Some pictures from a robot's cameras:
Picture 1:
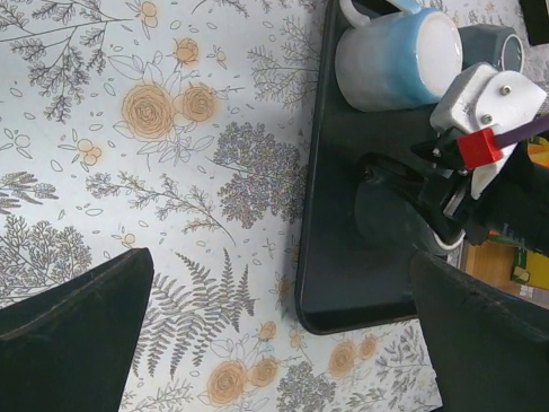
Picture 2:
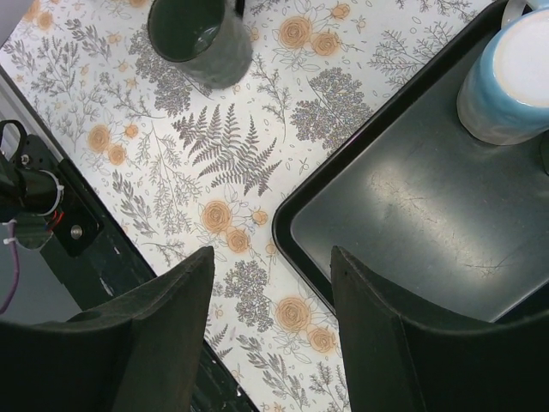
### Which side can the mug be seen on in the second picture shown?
Right.

